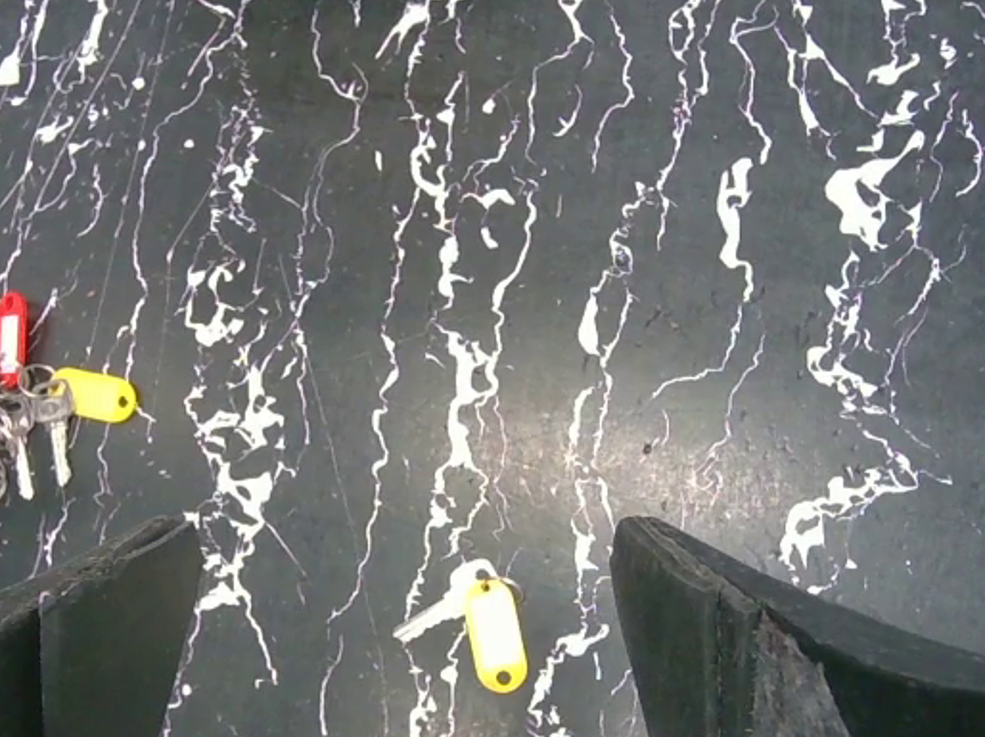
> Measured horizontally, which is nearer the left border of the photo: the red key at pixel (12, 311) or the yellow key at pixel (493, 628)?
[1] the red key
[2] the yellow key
1
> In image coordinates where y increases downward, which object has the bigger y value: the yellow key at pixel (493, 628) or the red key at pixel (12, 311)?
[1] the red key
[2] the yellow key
2
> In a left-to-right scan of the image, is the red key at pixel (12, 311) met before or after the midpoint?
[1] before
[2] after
1
